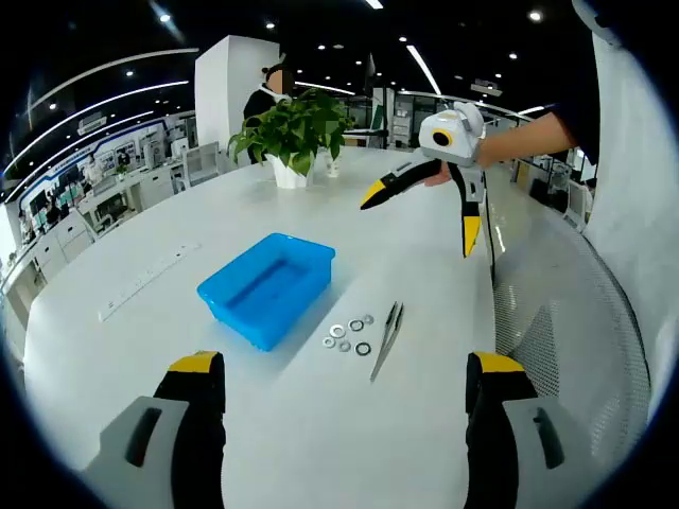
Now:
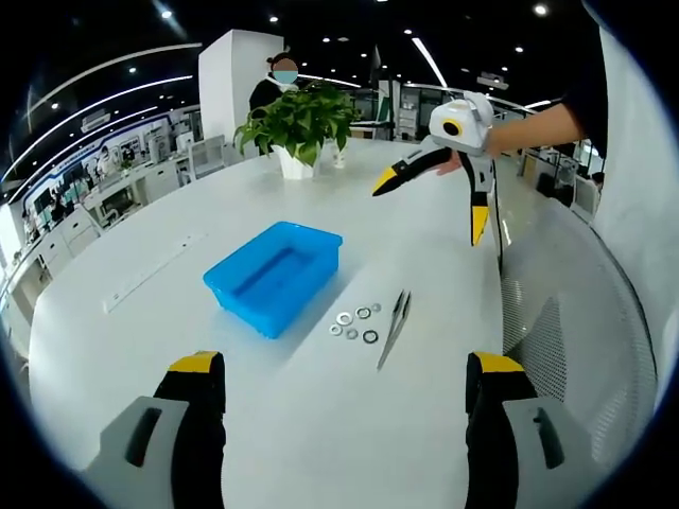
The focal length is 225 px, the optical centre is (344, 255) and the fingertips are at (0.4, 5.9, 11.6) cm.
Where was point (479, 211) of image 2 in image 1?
[470, 222]
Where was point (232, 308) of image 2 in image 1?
[226, 320]
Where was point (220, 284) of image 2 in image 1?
[213, 296]
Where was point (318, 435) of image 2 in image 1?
[313, 442]
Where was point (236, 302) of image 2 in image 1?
[229, 314]
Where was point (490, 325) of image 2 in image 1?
[483, 335]
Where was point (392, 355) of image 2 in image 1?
[385, 366]
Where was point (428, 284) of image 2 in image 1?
[419, 297]
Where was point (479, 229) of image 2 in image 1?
[470, 240]
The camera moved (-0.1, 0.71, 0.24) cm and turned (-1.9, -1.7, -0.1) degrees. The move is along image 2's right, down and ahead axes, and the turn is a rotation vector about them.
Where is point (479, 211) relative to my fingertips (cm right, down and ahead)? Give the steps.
Same point in image 1: (470, 222)
Lens distortion: too large to triangulate
Depth ≈ 25.2 cm
Right of the camera ≈ 17.7 cm
Down from the camera ≈ -5.7 cm
From the fingertips = (right, down, depth) - fingertips = (17.7, -5.7, 25.2) - (0.4, 5.9, 11.6) = (17.3, -11.6, 13.6) cm
Between the fingers? no
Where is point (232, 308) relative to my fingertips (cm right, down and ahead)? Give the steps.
Same point in image 1: (226, 320)
Lens distortion: too large to triangulate
Depth ≈ 23.8 cm
Right of the camera ≈ -13.2 cm
Down from the camera ≈ 6.3 cm
From the fingertips = (right, down, depth) - fingertips = (-13.2, 6.3, 23.8) - (0.4, 5.9, 11.6) = (-13.6, 0.4, 12.2) cm
Between the fingers? no
